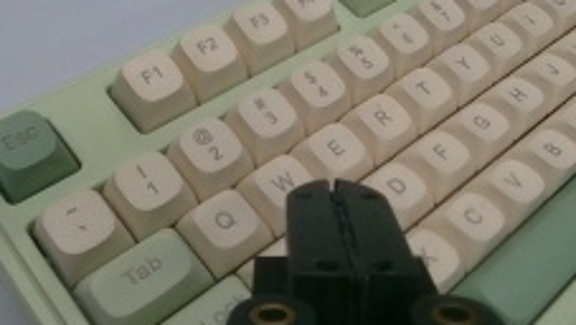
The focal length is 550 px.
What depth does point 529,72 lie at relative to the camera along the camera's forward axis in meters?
0.18

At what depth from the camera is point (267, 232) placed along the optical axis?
137mm

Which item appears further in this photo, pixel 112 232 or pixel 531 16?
pixel 531 16

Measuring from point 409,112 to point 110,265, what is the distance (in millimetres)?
96

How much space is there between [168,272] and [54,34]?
131 mm

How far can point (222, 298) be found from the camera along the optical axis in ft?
0.41

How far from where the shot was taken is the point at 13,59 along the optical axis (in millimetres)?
202

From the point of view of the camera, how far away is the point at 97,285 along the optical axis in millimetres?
119

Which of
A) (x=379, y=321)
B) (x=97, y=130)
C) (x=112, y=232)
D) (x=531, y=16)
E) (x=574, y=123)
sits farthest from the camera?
(x=531, y=16)

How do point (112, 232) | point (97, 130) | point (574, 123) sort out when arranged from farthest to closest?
point (574, 123) → point (97, 130) → point (112, 232)

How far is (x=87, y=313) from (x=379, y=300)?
3.00 inches

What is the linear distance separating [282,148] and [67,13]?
122 mm

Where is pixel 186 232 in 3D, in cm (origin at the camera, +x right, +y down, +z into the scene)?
(-2.5, 1.7, 13.4)

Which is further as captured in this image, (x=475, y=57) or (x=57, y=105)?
(x=475, y=57)

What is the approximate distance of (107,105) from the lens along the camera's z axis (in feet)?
0.51

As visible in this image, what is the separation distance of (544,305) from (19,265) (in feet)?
0.42

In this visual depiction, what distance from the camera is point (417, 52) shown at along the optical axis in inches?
6.96

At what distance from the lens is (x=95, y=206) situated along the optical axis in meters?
0.13

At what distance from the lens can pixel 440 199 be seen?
0.496 ft

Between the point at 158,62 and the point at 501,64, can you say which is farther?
the point at 501,64

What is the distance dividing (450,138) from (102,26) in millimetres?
140

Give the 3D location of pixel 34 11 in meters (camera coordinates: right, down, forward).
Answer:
(-0.100, -0.059, 0.218)

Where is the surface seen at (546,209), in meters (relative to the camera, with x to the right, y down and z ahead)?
(0.072, 0.013, 0.153)
